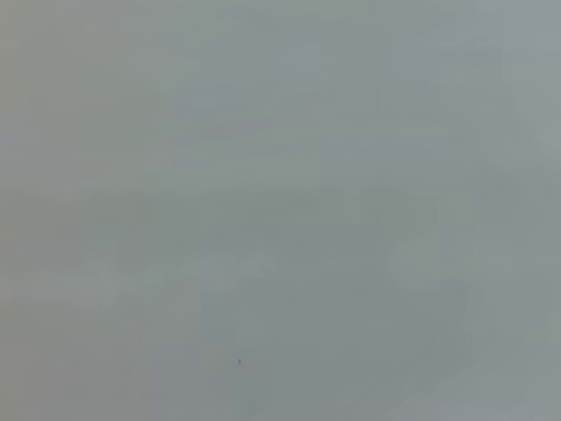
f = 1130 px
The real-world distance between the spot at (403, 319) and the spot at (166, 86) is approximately 17.6 centimeters.
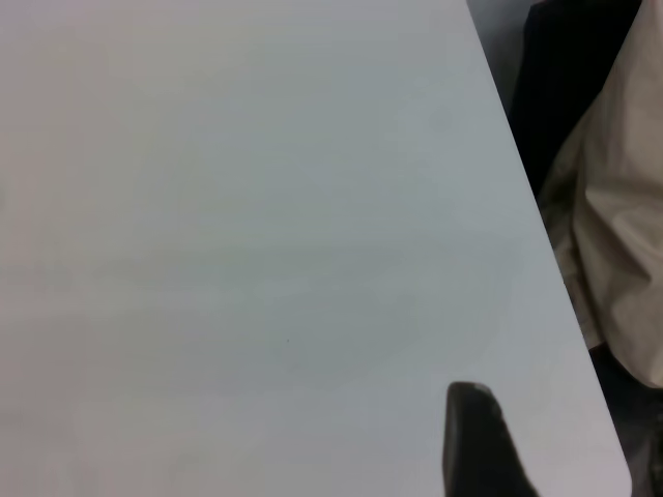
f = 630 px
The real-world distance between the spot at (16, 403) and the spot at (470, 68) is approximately 54.1 centimeters.
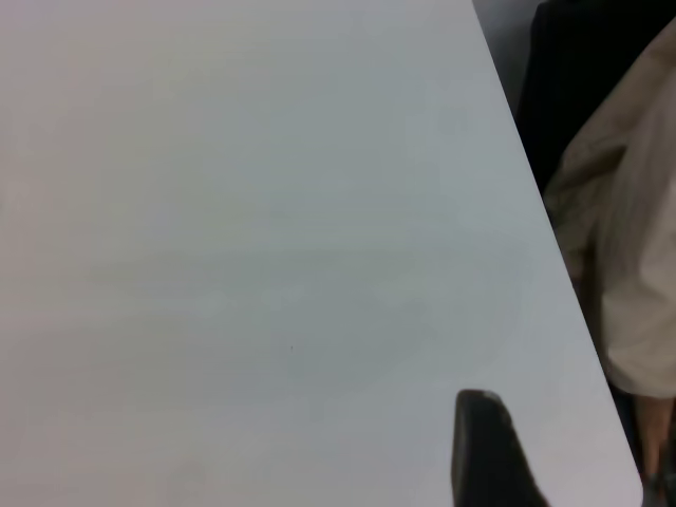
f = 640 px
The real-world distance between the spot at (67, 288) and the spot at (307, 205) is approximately 21.5 centimeters.
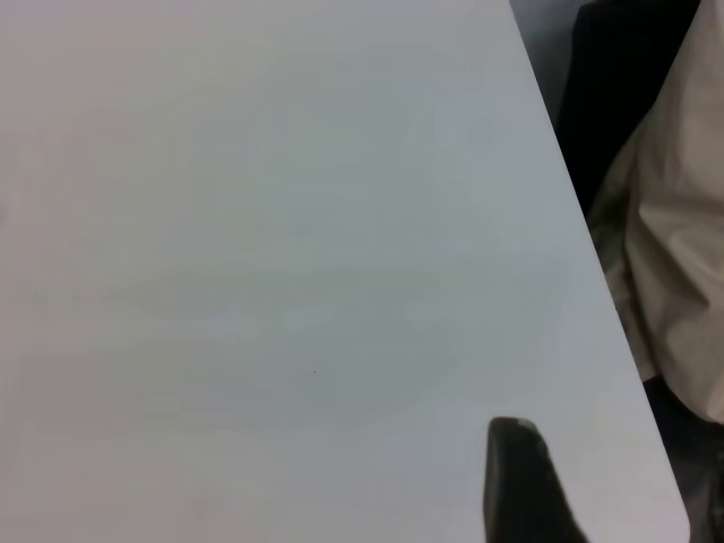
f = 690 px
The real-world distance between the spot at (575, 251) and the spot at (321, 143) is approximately 24.3 centimeters.
